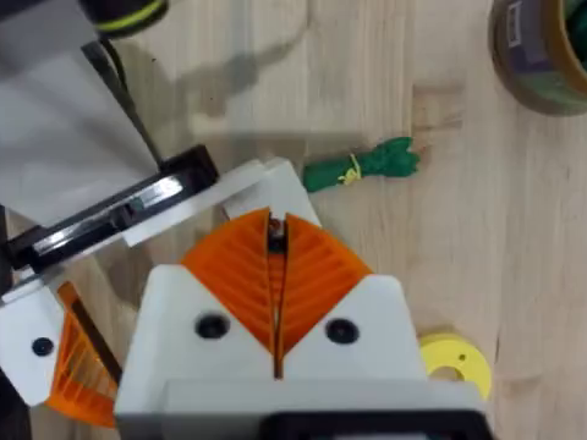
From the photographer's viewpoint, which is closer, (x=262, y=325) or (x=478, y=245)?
(x=262, y=325)

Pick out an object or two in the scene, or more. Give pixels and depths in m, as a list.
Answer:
- empty holder [472, 358]: 0.429 m

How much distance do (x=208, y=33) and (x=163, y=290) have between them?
29.1cm

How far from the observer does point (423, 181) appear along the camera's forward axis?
1.356 feet

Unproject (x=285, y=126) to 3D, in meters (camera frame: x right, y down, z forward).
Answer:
(-0.007, -0.082, 0.390)

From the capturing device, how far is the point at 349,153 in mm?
401

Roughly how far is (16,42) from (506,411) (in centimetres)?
50.7

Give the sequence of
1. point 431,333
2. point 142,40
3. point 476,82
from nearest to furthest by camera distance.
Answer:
point 142,40
point 476,82
point 431,333

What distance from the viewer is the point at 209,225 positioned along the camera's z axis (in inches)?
15.56

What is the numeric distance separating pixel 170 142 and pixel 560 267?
381mm

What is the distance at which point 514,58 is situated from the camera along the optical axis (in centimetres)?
36.9

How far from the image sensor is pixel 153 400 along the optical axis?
10.5 cm

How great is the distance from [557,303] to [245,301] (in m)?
0.408

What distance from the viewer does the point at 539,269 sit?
17.36 inches

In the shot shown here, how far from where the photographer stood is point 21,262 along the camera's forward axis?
0.630 feet

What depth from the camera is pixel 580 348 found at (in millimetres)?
459

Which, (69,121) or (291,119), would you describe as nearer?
(69,121)

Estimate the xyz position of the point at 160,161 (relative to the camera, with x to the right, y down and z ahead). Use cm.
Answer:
(-6.1, -2.7, 20.1)
